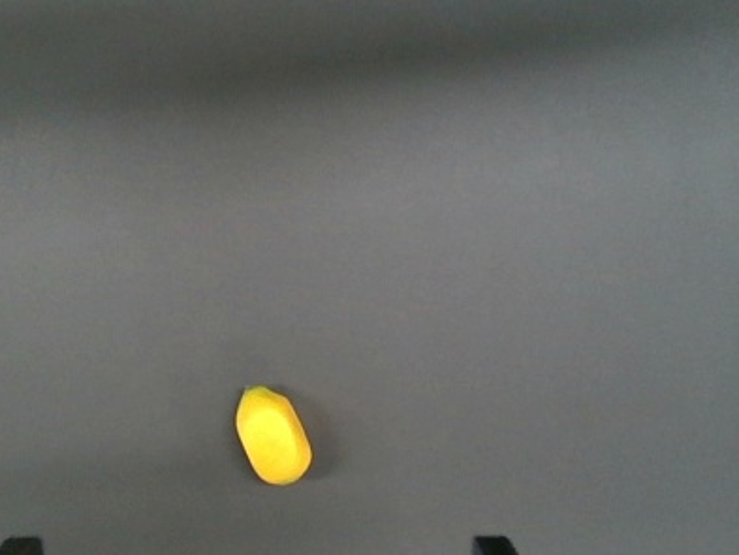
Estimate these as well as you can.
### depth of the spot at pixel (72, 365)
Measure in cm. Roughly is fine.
58

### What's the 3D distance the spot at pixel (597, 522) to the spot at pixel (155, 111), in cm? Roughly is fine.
47

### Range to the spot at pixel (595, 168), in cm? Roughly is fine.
58

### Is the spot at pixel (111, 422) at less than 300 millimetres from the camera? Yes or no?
no

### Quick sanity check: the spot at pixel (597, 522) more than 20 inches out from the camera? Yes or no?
yes

